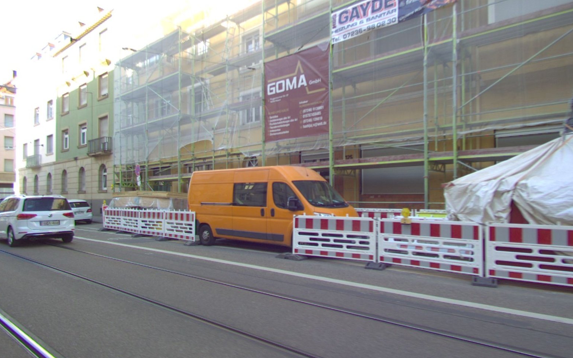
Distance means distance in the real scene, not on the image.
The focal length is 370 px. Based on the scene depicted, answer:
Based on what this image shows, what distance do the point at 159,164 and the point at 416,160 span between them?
14797 mm

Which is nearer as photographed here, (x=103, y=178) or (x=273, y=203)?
(x=273, y=203)

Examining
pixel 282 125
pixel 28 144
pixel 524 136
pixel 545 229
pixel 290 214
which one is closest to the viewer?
pixel 545 229

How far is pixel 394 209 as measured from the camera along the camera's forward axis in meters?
10.4

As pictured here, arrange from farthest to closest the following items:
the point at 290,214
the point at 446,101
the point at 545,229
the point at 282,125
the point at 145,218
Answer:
1. the point at 145,218
2. the point at 282,125
3. the point at 446,101
4. the point at 290,214
5. the point at 545,229

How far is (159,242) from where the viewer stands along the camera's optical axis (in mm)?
13239

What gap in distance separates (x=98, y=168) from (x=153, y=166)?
8.67 m

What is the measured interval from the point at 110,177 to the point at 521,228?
2602cm

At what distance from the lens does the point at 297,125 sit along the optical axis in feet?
42.7

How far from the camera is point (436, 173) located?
11.5 metres

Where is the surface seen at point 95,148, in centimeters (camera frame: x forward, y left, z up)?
(2799, 1461, 227)

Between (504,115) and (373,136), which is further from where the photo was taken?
(373,136)

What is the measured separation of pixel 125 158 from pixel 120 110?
276 centimetres

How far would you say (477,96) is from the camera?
9.26 metres

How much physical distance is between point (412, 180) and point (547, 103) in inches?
179

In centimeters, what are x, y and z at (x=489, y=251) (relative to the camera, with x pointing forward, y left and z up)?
(885, -485, -168)

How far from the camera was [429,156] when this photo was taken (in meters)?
10.0

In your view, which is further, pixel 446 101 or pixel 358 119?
pixel 358 119

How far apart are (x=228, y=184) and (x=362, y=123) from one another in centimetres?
543

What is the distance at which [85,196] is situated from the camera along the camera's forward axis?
29.0m

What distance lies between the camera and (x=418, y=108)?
12.1 metres

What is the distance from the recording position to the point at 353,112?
1362 centimetres

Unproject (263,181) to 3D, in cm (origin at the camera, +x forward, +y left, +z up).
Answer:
(1023, 64, -8)
